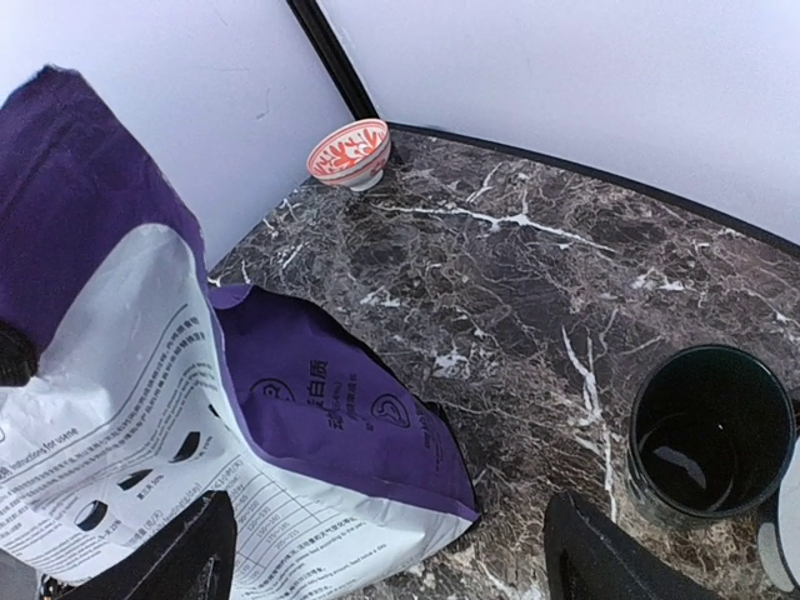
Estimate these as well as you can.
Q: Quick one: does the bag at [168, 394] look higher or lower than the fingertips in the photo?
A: higher
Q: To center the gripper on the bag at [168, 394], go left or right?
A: left
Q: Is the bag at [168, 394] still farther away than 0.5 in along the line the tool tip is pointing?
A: yes
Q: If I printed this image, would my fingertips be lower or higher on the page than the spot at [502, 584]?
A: higher
